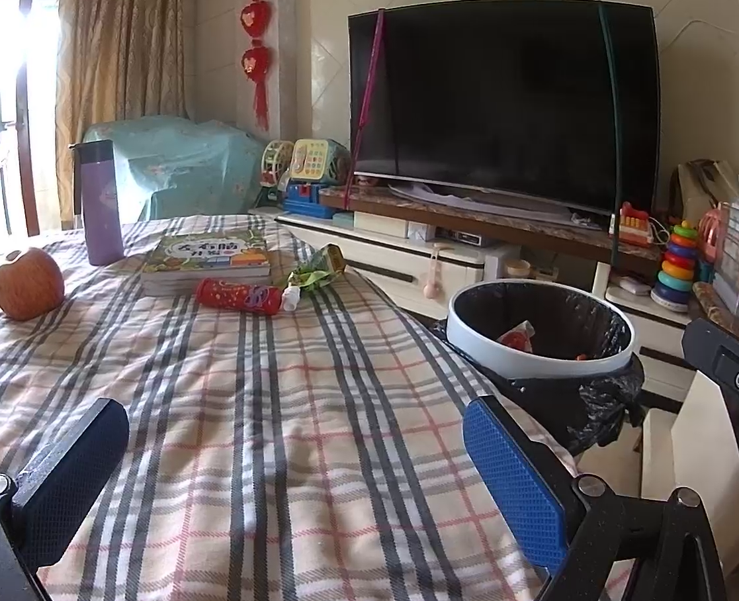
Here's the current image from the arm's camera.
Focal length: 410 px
How far away does the apple seen at (28,283) sit from the point where this was shot?
[1] 9 centimetres
[2] 33 centimetres
[3] 17 centimetres
[4] 4 centimetres
Answer: [2]
From the camera, how far is the red tube-shaped wrapper seen at (239,296)?
[1] 99 centimetres
[2] 63 centimetres
[3] 26 centimetres
[4] 41 centimetres
Answer: [4]
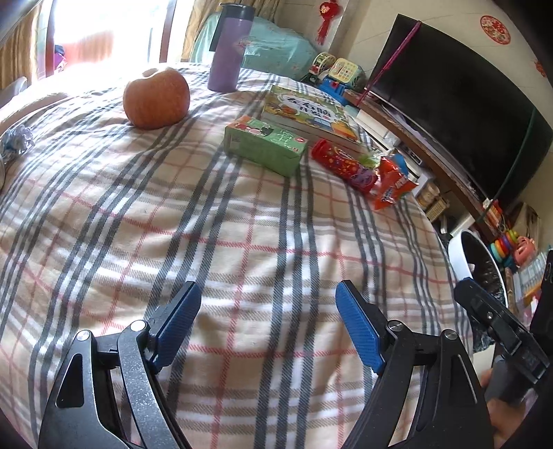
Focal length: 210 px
How far away does the point at (406,159) sit from the point where this was shot?
[1] 192 centimetres
[2] 98 centimetres
[3] 50 centimetres
[4] 25 centimetres
Answer: [2]
From the camera, how far is the purple flask seen at (228,48)?
[1] 29 centimetres
[2] 46 centimetres
[3] 73 centimetres
[4] 18 centimetres
Answer: [1]
